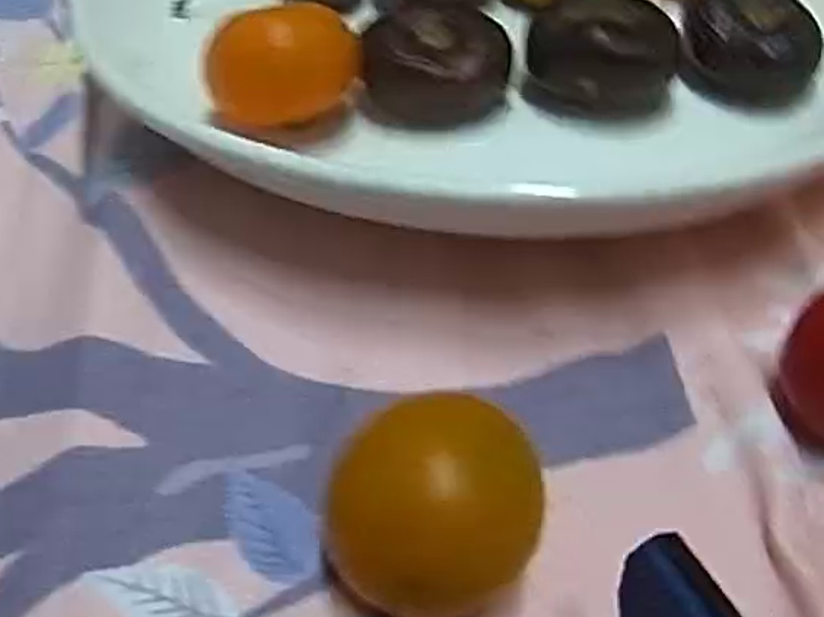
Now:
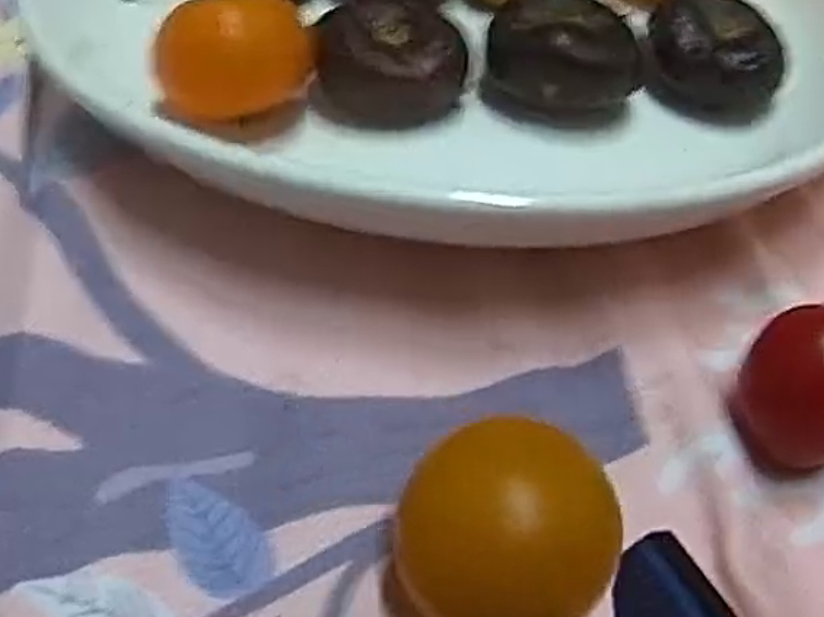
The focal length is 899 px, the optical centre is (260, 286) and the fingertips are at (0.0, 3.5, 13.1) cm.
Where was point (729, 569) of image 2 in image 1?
[775, 547]
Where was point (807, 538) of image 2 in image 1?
out of view
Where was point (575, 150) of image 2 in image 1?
[616, 142]
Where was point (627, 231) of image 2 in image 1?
[671, 219]
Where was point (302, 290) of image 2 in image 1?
[356, 288]
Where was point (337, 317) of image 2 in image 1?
[391, 312]
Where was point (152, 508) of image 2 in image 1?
[212, 500]
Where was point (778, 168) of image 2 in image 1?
[812, 150]
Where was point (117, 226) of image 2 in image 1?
[175, 233]
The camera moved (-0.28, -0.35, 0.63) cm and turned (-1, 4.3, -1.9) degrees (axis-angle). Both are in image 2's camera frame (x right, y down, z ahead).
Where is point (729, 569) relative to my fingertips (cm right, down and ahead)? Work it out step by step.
In image 1: (775, 547)
Lens distortion: too large to triangulate
Depth by eye: about 13.9 cm
Right of the camera: about 8.4 cm
Down from the camera: about 5.1 cm
Offset = (right, down, depth) - fingertips = (8.4, 5.1, 13.9) - (0.0, 3.5, 13.1) = (8.4, 1.6, 0.8) cm
Between the fingers? no
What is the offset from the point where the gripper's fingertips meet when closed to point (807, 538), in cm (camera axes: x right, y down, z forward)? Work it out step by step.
In image 1: out of view, so can't triangulate
Depth by eye: about 14.1 cm
Right of the camera: about 10.3 cm
Down from the camera: about 4.7 cm
Offset = (right, down, depth) - fingertips = (10.3, 4.7, 14.1) - (0.0, 3.5, 13.1) = (10.3, 1.2, 1.0) cm
Between the fingers? no
